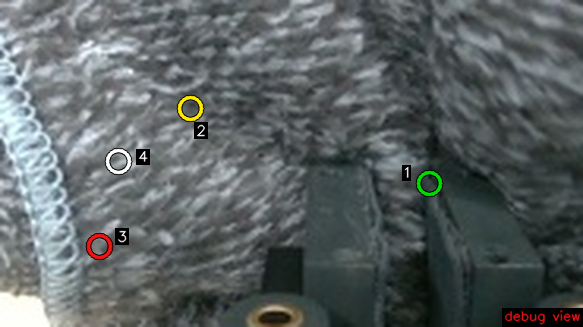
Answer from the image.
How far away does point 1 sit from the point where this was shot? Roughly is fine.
The camera's distance to point 1 comes out to 0.11 metres.
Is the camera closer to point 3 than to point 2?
Yep.
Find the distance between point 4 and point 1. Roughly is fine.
As the crow flies, point 4 to point 1 is 0.06 metres.
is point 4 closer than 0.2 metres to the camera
Yep.
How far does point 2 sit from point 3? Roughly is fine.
The 3D distance between point 3 and point 2 comes to 0.03 metres.
